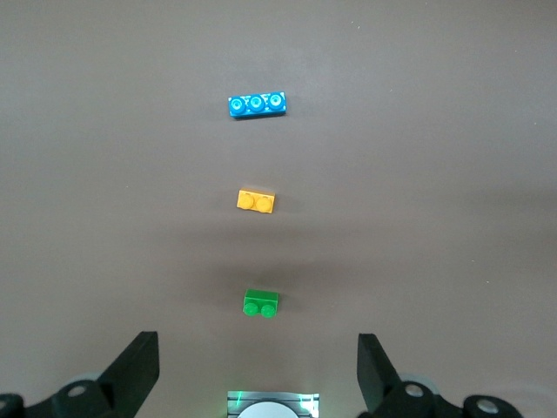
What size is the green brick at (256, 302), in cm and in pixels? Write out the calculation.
Real size ≈ 6.3 cm
Edge pixels: (243, 301), (277, 305)
Size in the image = √((277 − 243)² + (305 − 301)²) = 34 px
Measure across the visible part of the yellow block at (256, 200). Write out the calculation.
Real size ≈ 6.2 cm
Edge pixels: (238, 197), (274, 204)
Size in the image = √((274 − 238)² + (204 − 197)²) = 37 px
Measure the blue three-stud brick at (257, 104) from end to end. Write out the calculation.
Real size ≈ 9.4 cm
Edge pixels: (229, 108), (286, 102)
Size in the image = √((286 − 229)² + (108 − 102)²) = 57 px
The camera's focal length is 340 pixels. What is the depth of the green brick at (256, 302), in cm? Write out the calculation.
Depth = focal length × real size ÷ size in the image = 340 × 6.3 ÷ 34 = 63.0 cm
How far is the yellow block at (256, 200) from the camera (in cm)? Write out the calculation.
Depth = focal length × real size ÷ size in the image = 340 × 6.2 ÷ 37 = 57.0 cm
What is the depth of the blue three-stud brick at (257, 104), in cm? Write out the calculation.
Depth = focal length × real size ÷ size in the image = 340 × 9.4 ÷ 57 = 56.1 cm
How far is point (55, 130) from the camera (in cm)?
60.6
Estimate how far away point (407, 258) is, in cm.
65.0
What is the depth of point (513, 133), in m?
0.600
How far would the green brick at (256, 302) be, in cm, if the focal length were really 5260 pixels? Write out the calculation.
Depth = focal length × real size ÷ size in the image = 5260 × 6.3 ÷ 34 = 974.6 cm
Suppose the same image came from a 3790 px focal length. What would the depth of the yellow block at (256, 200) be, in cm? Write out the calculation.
Depth = focal length × real size ÷ size in the image = 3790 × 6.2 ÷ 37 = 635.1 cm
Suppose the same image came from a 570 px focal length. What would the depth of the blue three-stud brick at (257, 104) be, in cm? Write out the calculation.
Depth = focal length × real size ÷ size in the image = 570 × 9.4 ÷ 57 = 94.0 cm
